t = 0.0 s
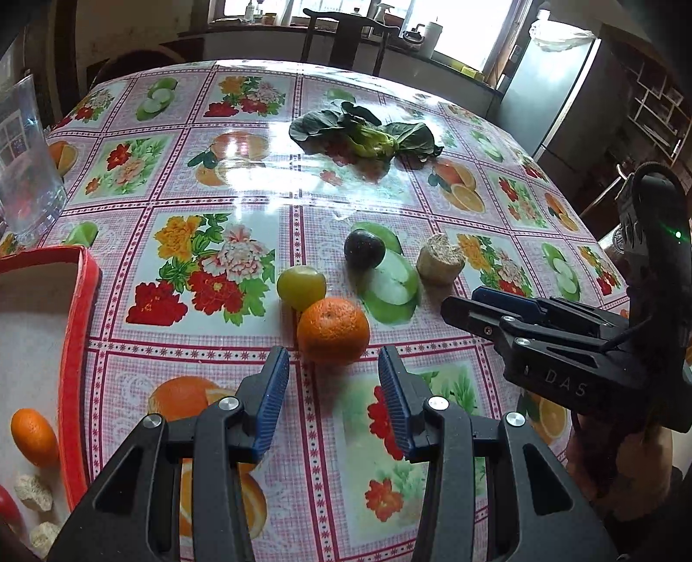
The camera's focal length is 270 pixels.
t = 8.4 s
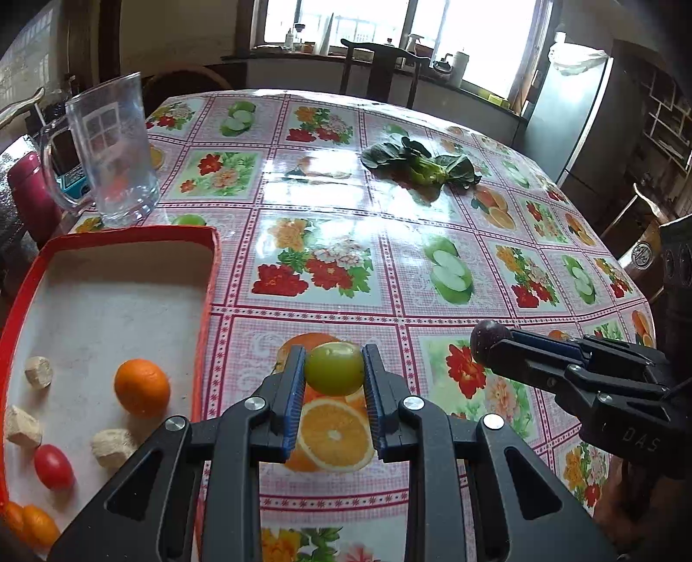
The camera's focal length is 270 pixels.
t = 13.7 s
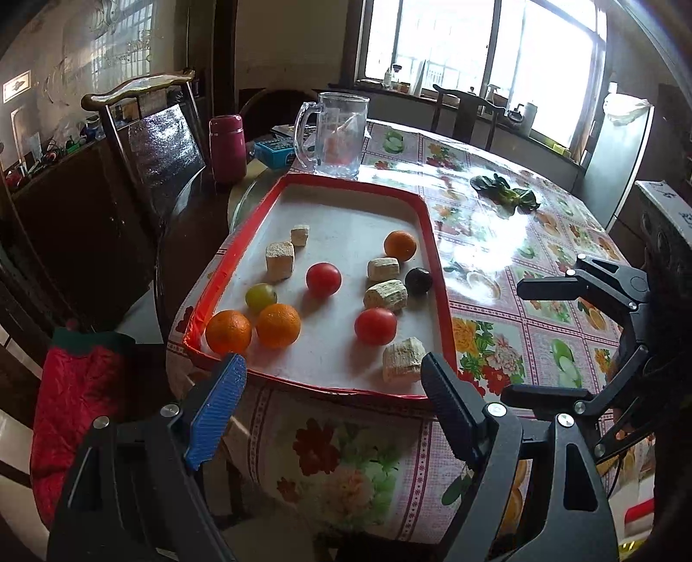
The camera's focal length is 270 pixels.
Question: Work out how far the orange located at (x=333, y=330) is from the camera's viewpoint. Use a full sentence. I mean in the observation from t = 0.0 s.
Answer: In camera coordinates, the orange located at (x=333, y=330) has a depth of 121 mm.

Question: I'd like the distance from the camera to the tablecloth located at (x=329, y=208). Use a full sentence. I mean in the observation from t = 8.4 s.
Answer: The tablecloth located at (x=329, y=208) is at a depth of 262 mm.

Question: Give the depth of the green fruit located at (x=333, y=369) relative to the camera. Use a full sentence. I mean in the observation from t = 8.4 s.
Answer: Relative to the camera, the green fruit located at (x=333, y=369) sits at a depth of 108 mm.

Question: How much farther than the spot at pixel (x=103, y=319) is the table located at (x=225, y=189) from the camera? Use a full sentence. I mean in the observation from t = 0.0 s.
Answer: Seen from the camera, the table located at (x=225, y=189) lies further off than the spot at pixel (x=103, y=319) by about 81 mm.

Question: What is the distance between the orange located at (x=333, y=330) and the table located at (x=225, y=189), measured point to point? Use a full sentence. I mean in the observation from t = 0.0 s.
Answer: From the orange located at (x=333, y=330) to the table located at (x=225, y=189) it is 153 mm.

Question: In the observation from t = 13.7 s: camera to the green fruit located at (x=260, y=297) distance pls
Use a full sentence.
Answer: Along the camera's viewing axis, the green fruit located at (x=260, y=297) is 214 mm out.

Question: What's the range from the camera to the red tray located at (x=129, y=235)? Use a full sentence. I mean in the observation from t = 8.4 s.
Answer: The camera is separated from the red tray located at (x=129, y=235) by 164 mm.

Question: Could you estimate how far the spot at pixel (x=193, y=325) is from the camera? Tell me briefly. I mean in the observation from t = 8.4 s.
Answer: The spot at pixel (x=193, y=325) sits 156 mm from the camera.

